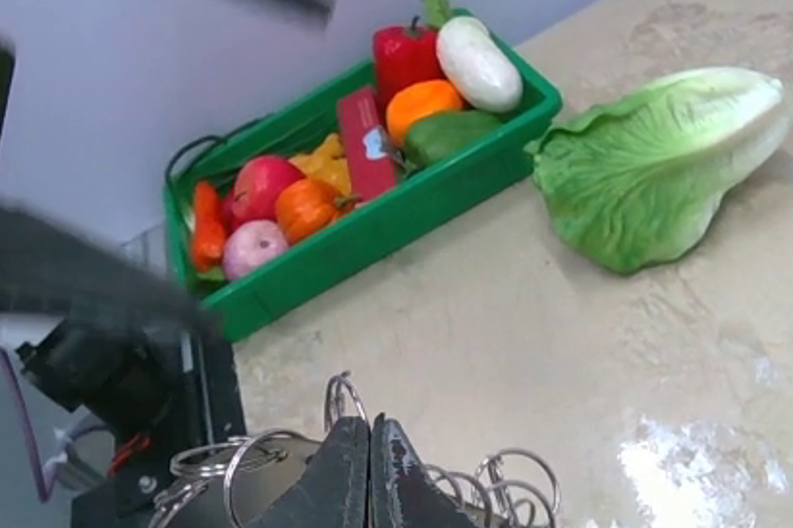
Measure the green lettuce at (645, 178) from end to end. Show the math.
Actual span ≈ 17.0 cm
Endpoints: (552, 219), (787, 117)
Span in the image = √((787 − 552)² + (219 − 117)²) = 256 px
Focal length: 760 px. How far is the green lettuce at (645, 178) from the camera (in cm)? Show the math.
Distance = focal length × actual span / span in the image = 760 × 17.0 / 256 = 50.5 cm
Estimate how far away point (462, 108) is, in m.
0.702
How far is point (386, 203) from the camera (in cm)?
63.4
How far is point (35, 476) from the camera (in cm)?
67.0
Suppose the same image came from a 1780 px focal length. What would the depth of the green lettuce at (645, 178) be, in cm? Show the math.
Distance = focal length × actual span / span in the image = 1780 × 17.0 / 256 = 118.2 cm
